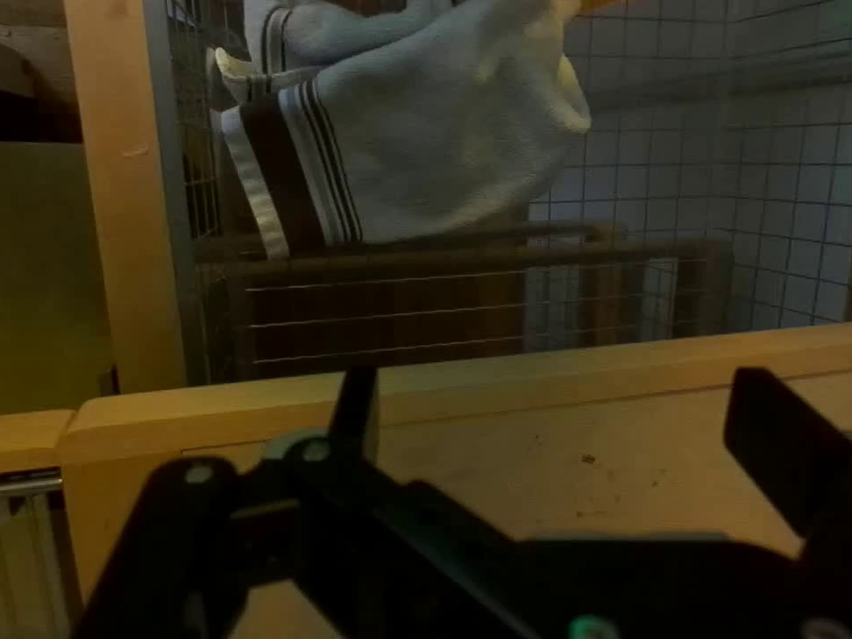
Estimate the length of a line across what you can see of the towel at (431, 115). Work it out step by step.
Physical size ≈ 29.0 cm
Edge pixels: (222, 132), (586, 104)
Size in the image = √((586 - 222)² + (132 - 104)²) = 365 px
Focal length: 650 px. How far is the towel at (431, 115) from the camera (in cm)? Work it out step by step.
Depth = focal length · physical size / size in the image = 650 · 29.0 / 365 = 51.6 cm
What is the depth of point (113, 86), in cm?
34.0
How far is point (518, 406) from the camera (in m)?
0.30
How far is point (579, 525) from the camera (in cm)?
33.2
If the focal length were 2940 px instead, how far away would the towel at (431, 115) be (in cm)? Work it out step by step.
Depth = focal length · physical size / size in the image = 2940 · 29.0 / 365 = 233.6 cm
